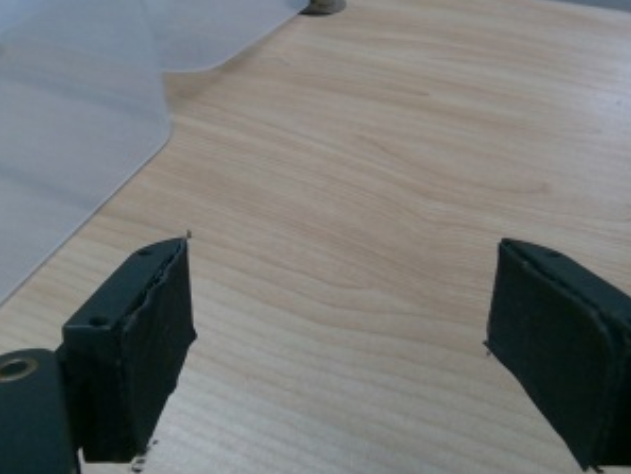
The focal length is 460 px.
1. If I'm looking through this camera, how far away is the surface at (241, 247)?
0.198 metres
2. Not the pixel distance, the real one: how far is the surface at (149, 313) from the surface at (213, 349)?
0.096 metres
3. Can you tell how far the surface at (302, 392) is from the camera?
0.157 metres
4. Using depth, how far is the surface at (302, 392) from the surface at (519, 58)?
0.277 metres
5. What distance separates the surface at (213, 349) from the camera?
0.166 metres
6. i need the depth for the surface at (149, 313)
0.075 metres
